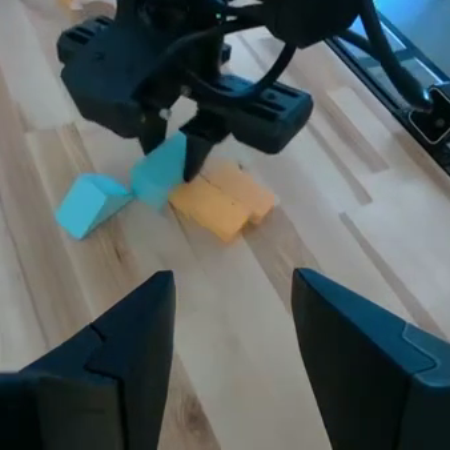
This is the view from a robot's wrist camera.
Question: how much further forward from the jaw tips to the light blue block at (x=157, y=171)
Give it in m.
Answer: ~0.230 m

Question: What's the lateral misalignment of the light blue block at (x=157, y=171) relative to the jaws (m)?
Answer: 0.039 m to the left

